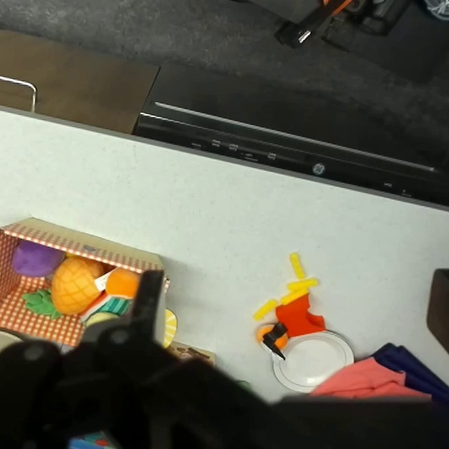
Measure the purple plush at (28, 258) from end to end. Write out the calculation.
True size: about 7.0 cm
Edges: (13, 254), (56, 267)
Apparent size = sqrt((56 - 13)^2 + (267 - 254)^2) = 45 px
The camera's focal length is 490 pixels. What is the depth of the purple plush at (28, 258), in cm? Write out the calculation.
Depth = focal length * true size / apparent size = 490 * 7.0 / 45 = 76.2 cm
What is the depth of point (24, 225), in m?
0.779
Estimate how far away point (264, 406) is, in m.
0.087
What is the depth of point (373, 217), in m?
0.818
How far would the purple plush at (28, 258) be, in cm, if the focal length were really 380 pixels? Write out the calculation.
Depth = focal length * true size / apparent size = 380 * 7.0 / 45 = 59.1 cm
